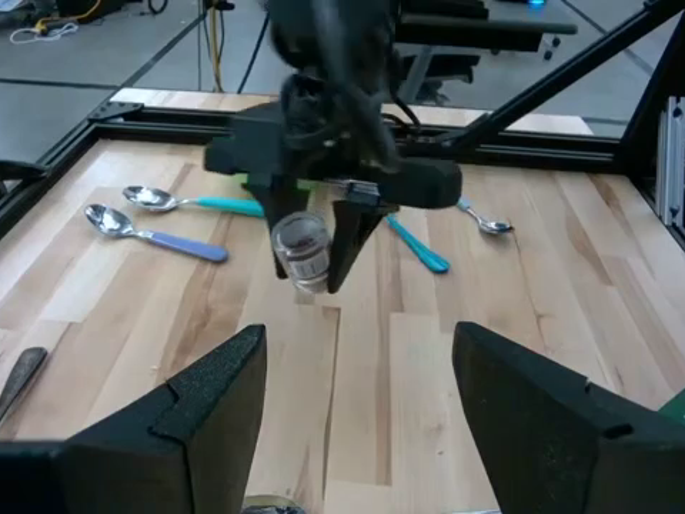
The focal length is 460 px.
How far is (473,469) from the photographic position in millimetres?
315

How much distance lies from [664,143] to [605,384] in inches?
13.46

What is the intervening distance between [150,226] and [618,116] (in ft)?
9.704

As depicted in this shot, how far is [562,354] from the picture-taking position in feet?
1.290

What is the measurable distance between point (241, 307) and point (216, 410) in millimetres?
351

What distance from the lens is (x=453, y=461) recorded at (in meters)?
0.317

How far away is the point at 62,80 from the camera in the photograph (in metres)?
3.044

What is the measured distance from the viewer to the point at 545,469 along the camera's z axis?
0.072 metres

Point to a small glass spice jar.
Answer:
(303,256)

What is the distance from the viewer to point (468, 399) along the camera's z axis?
0.098 m

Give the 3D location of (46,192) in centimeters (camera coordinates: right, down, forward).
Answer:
(-35.2, -7.7, 52.9)

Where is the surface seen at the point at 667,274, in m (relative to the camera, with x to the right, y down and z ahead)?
(0.325, 0.018, 0.476)

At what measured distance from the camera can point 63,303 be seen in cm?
40.1

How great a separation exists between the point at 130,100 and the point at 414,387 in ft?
2.064

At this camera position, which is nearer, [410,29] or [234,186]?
[234,186]

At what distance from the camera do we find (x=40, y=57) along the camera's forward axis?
3368 mm

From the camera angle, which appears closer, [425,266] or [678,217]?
[425,266]

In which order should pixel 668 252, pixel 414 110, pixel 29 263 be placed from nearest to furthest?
pixel 29 263 < pixel 668 252 < pixel 414 110
